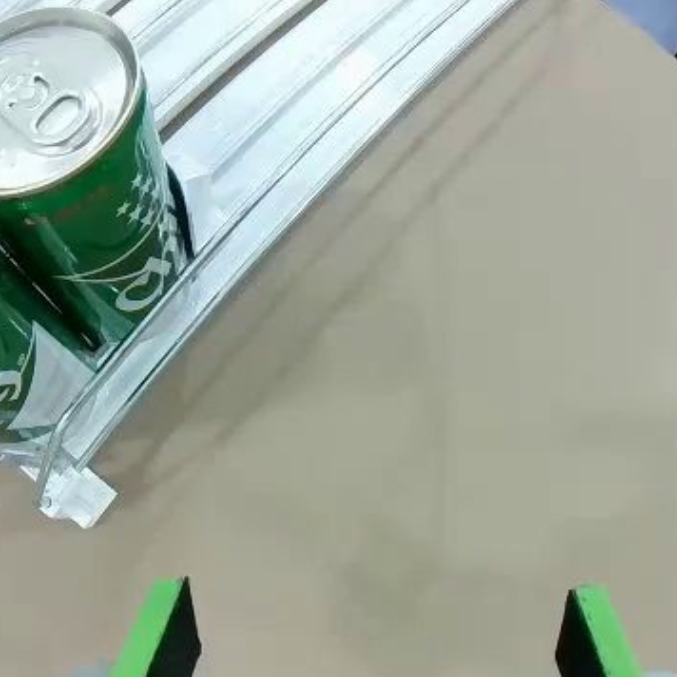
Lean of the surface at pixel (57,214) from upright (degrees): 1 degree
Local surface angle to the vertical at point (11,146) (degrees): 85 degrees
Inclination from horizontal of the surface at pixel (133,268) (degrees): 90 degrees
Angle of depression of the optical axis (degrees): 75 degrees
